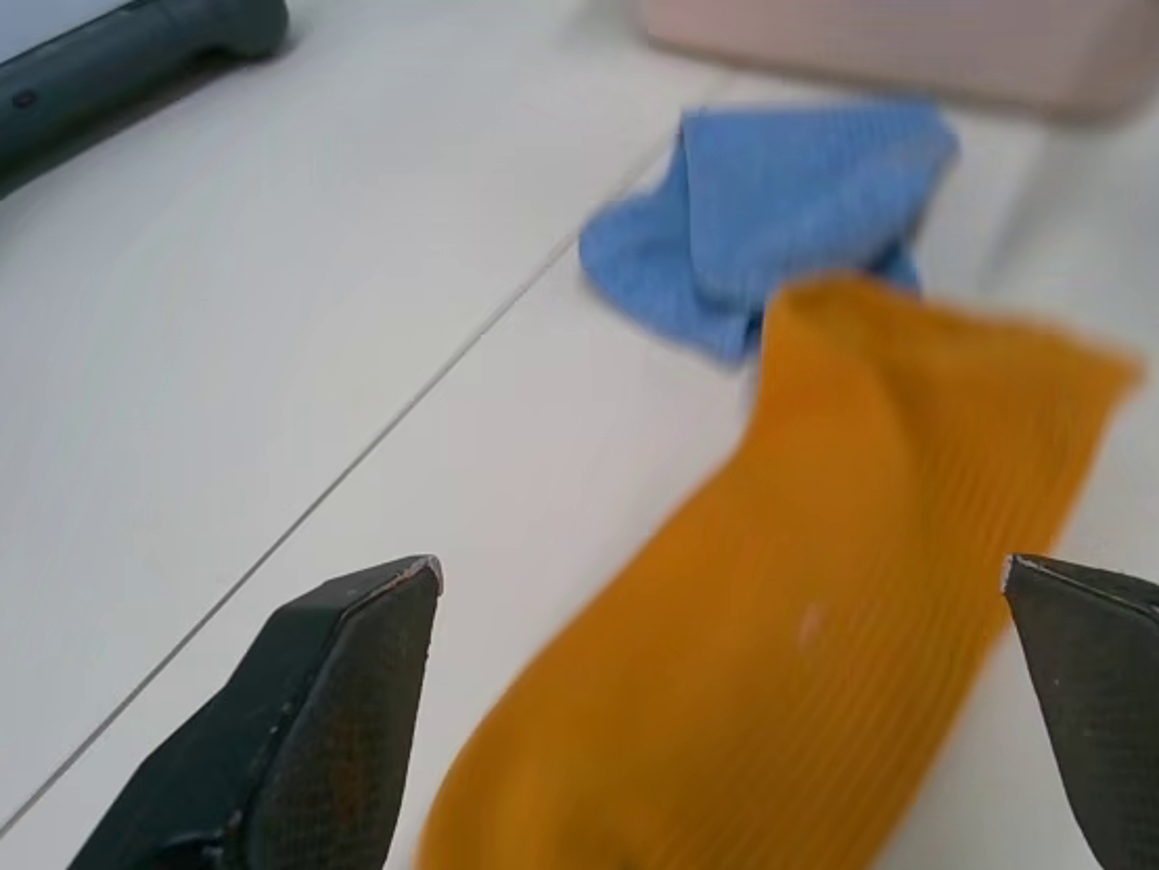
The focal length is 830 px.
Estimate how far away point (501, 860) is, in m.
0.16
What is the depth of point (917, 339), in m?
0.22
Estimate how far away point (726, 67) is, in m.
0.34
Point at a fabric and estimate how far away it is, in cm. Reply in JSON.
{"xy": [706, 758], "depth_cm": 16.9}
